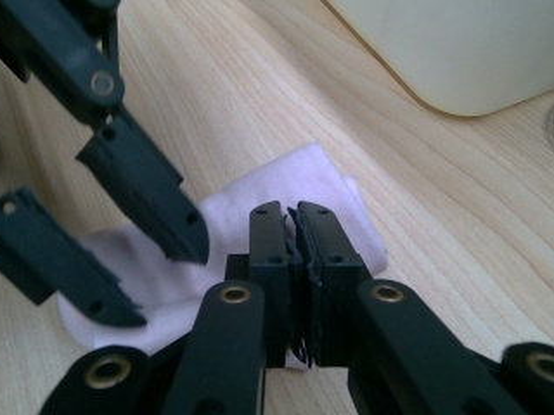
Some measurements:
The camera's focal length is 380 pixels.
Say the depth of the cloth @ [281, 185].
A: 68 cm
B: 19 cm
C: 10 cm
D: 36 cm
C
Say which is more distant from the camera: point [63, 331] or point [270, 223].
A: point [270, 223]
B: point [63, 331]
B
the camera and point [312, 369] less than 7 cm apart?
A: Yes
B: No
B
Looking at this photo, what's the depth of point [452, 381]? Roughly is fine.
5 cm
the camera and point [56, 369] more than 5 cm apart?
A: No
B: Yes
B
